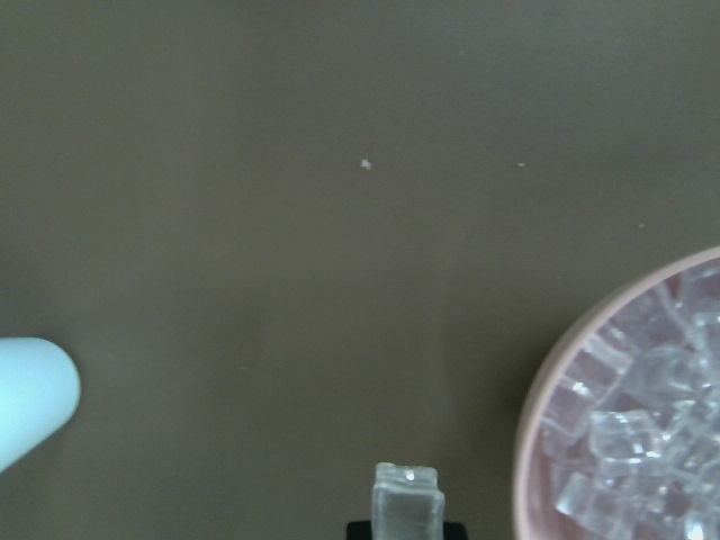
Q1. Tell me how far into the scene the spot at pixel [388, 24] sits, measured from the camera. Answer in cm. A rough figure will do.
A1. It's roughly 28 cm from the lens.

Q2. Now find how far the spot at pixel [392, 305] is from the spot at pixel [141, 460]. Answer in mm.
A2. I get 175 mm.

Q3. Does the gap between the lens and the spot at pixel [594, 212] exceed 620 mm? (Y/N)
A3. N

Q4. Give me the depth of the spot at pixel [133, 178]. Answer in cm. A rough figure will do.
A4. Looks like 30 cm.

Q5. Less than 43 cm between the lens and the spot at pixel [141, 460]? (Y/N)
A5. Y

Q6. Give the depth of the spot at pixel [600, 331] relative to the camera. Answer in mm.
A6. 219 mm or so.

